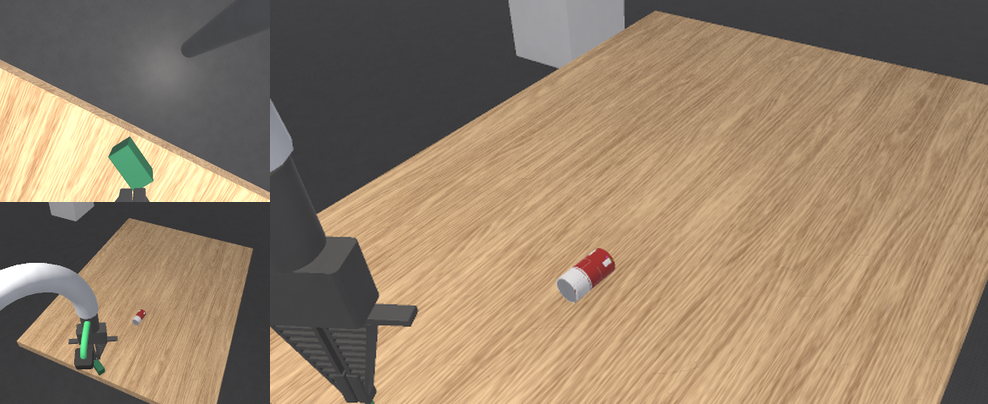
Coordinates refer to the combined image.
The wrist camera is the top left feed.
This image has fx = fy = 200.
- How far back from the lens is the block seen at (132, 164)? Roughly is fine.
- Approx. 16 centimetres.
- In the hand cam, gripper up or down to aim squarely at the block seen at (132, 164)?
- Up.
